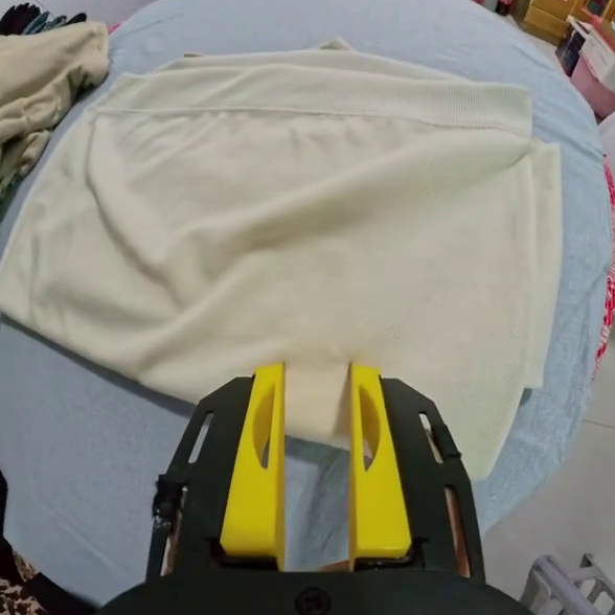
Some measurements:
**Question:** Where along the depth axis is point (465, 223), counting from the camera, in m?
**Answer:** About 0.210 m.

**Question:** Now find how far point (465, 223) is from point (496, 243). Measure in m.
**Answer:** About 0.028 m.

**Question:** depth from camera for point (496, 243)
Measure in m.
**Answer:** About 0.203 m.

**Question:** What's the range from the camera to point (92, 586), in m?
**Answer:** About 0.176 m.

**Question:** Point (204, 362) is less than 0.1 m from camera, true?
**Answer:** No.

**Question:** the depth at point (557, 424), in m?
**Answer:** About 0.162 m.

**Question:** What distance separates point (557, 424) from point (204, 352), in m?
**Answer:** About 0.278 m.

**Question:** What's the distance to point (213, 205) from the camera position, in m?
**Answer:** About 0.232 m.

